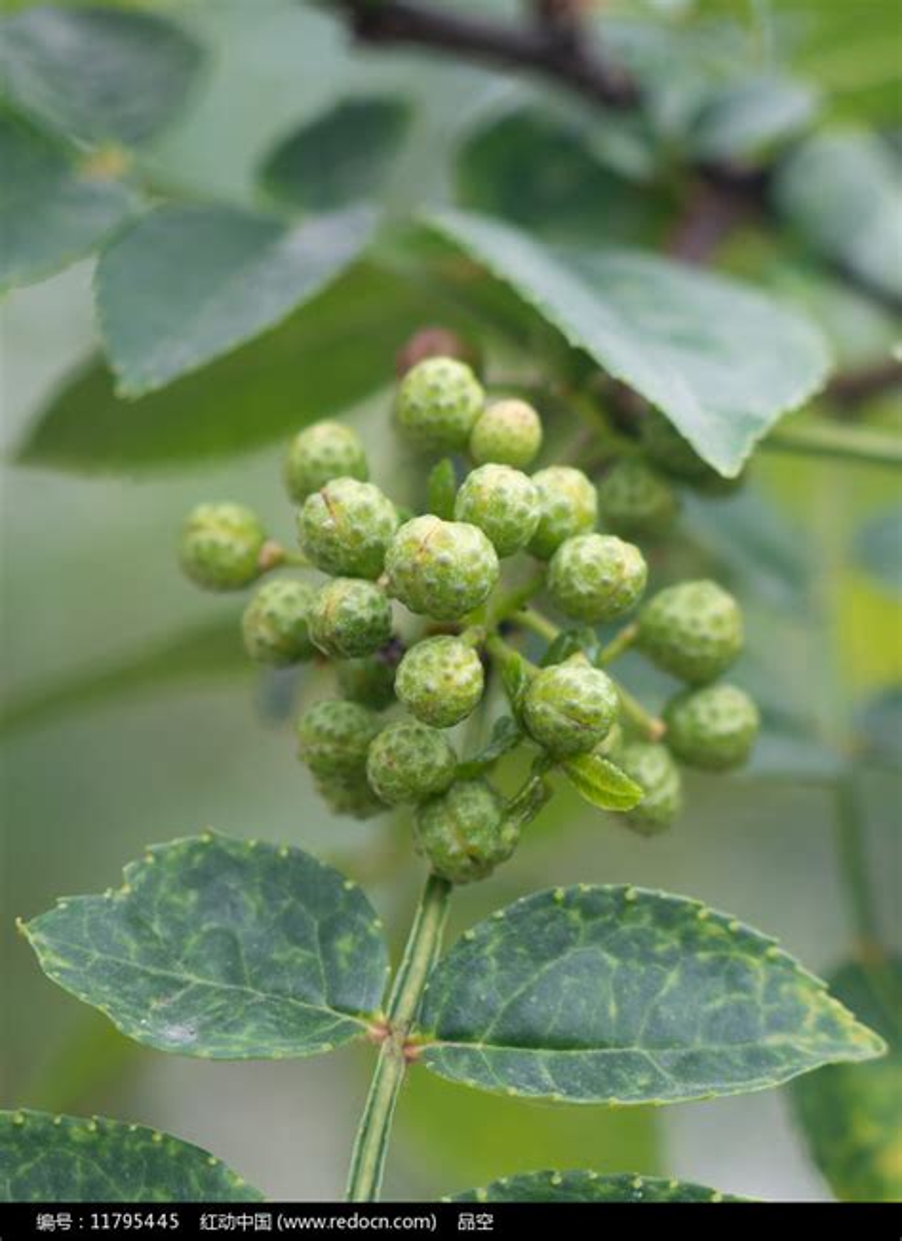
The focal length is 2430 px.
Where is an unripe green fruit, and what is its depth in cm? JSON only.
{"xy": [440, 568], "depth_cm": 10.6}
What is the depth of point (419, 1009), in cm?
11.0
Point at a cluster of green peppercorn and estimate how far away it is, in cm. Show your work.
Location: (478, 619)
Endpoints: (204, 505), (752, 733)
Apparent size = sqrt((752 - 204)^2 + (733 - 505)^2) = 594 px
True size ≈ 2.8 cm
Depth = focal length * true size / apparent size = 2430 * 2.8 / 594 = 11.5 cm
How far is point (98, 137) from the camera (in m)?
0.144
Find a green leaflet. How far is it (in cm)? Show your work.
Location: (627, 1004)
Endpoints: (425, 996), (882, 1042)
Apparent size = sqrt((882 - 425)^2 + (1042 - 996)^2) = 459 px
True size ≈ 2.0 cm
Depth = focal length * true size / apparent size = 2430 * 2.0 / 459 = 10.6 cm
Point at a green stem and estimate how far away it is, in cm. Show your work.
Location: (398, 1044)
Endpoints: (356, 1200), (436, 876)
Apparent size = sqrt((436 - 356)^2 + (1200 - 876)^2) = 334 px
True size ≈ 1.5 cm
Depth = focal length * true size / apparent size = 2430 * 1.5 / 334 = 10.9 cm
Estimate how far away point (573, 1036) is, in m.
0.108
